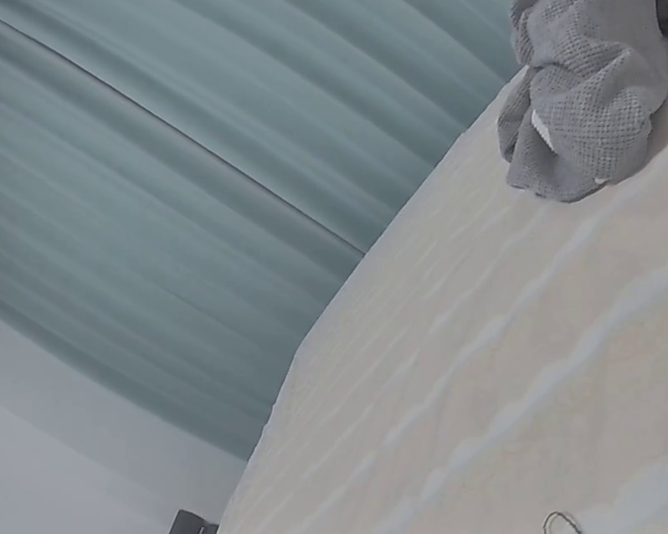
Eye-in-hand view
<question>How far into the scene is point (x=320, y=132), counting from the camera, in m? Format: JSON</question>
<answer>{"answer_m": 1.6}</answer>
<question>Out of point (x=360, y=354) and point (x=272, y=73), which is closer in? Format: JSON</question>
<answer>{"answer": "point (x=360, y=354)"}</answer>
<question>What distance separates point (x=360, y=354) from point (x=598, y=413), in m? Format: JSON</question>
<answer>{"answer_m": 0.4}</answer>
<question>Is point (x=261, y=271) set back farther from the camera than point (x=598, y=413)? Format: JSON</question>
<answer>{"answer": true}</answer>
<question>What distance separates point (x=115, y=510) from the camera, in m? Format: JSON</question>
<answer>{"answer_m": 2.3}</answer>
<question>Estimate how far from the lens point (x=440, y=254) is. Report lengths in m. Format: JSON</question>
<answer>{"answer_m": 0.5}</answer>
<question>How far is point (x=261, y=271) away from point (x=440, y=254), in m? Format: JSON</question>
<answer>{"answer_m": 1.5}</answer>
